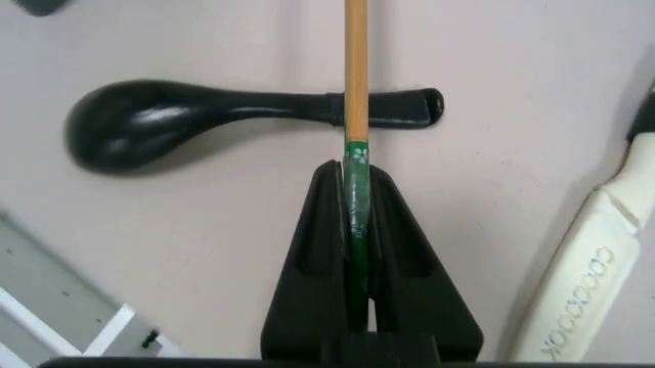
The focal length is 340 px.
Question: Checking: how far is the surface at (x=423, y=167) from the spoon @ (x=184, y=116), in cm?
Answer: ~12.3 cm

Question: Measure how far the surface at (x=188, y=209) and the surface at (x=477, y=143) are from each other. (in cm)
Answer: ~15.7 cm

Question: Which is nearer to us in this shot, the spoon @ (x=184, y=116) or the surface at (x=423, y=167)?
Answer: The spoon @ (x=184, y=116)

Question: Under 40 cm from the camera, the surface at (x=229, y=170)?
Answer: Yes

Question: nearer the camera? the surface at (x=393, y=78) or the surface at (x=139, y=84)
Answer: The surface at (x=139, y=84)

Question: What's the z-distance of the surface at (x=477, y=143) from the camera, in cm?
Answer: ~18.6 cm

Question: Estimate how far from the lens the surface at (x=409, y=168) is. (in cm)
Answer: ~18.2 cm

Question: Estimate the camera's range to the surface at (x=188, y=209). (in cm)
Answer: ~16.1 cm

